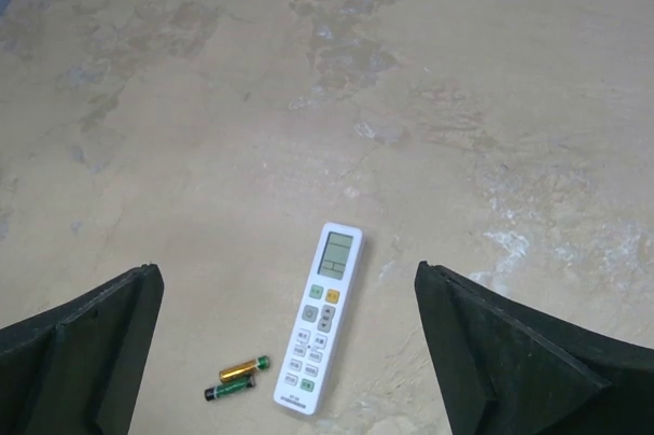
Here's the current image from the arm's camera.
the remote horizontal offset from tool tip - right by 27 mm
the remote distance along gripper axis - 107 mm
